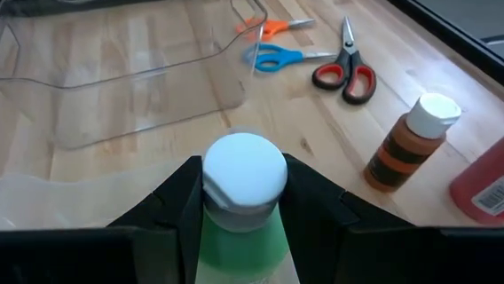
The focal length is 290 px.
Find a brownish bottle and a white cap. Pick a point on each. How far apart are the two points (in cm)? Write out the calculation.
Brownish bottle: at (416, 137), depth ≈ 21.3 cm
White cap: at (434, 114), depth ≈ 19.8 cm
Difference in the image plane ≈ 1.6 cm
Depth difference = 21.3 - 19.8 = 1.5 cm
Distance = √(difference in the image plane² + depth difference²) = √(1.6² + 1.5²) = 2.2 cm
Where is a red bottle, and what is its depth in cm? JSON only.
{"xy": [477, 186], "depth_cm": 23.4}
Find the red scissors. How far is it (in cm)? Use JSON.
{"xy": [347, 67], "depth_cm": 37.8}
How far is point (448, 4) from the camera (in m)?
2.211
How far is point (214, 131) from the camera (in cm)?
31.8
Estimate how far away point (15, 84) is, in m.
0.226
